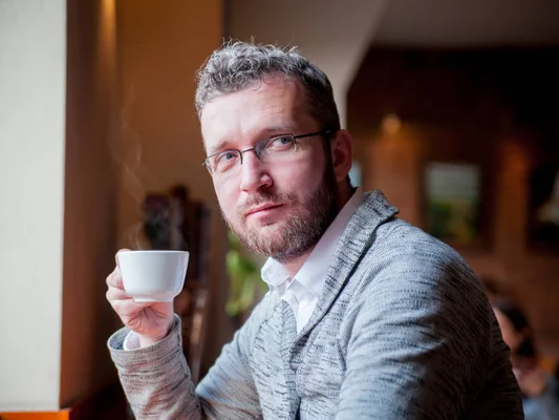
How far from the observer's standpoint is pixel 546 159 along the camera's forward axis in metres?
6.52

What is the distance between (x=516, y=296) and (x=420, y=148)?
5.54 feet

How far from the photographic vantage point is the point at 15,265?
1.48m

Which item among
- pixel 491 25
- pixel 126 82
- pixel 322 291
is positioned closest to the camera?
pixel 322 291

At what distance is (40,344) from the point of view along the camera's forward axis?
4.87 feet

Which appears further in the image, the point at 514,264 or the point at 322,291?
the point at 514,264

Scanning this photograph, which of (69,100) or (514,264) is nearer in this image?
(69,100)

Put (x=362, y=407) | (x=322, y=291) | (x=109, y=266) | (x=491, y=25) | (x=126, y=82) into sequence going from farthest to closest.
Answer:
(x=491, y=25)
(x=126, y=82)
(x=109, y=266)
(x=322, y=291)
(x=362, y=407)

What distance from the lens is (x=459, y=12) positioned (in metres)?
5.33

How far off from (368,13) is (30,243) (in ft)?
8.41

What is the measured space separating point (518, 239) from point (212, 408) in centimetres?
565

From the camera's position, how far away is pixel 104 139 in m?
2.03

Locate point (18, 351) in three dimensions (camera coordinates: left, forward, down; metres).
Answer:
(0.59, 1.48, 0.32)

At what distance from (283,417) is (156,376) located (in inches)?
12.2

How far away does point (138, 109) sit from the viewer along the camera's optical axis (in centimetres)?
258

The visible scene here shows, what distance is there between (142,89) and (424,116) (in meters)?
4.38

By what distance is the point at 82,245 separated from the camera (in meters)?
1.71

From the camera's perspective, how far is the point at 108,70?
2146 millimetres

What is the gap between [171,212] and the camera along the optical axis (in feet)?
7.58

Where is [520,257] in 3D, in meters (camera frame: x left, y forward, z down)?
(-2.41, 6.47, 0.48)

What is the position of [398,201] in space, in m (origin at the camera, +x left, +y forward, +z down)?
(-1.16, 6.35, -0.09)

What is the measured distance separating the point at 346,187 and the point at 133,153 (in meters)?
1.32
